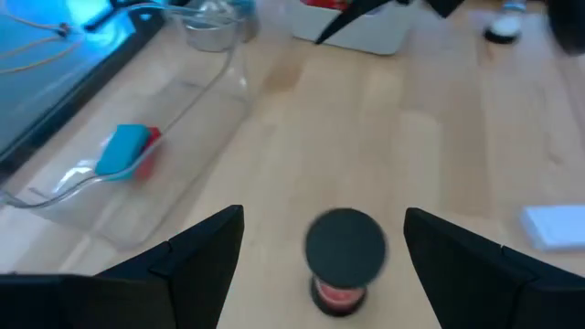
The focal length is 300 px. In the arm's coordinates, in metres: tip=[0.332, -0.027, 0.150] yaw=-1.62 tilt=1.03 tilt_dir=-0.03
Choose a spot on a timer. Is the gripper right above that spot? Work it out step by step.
Timer: at (345, 256)
Where the gripper would land: (320, 274)
Gap right in the picture ~ 0.014 m
Gap up in the picture ~ 0.009 m
Picture right, in the arm's axes = (cos(yaw), sin(yaw)) = (cos(-1.62), sin(-1.62)) = (-0.049, -0.999)
Picture up, in the arm's axes = (-sin(yaw), cos(yaw)) = (0.999, -0.049)
Move = gap right * picture right + gap up * picture up = 0.014 * (-0.049, -0.999) + 0.009 * (0.999, -0.049) = (0.008, -0.014) m
Goal = tip + move = (0.332, -0.027) + (0.008, -0.014) = (0.340, -0.041) m
Distance to move = sqrt(0.008**2 + (-0.014)**2) = 0.016 m
Lined up (within 0.02 m)? 0.016 < 0.02, so yes
